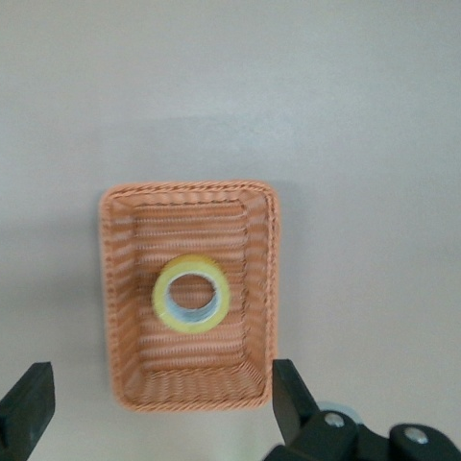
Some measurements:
If held right in front of the wrist camera, which would block more of the view, the basket at (164, 370) or the tape?

the basket

In a smallest-to-largest lineup, would putting the tape before the basket at (164, 370) be a mistake?

no

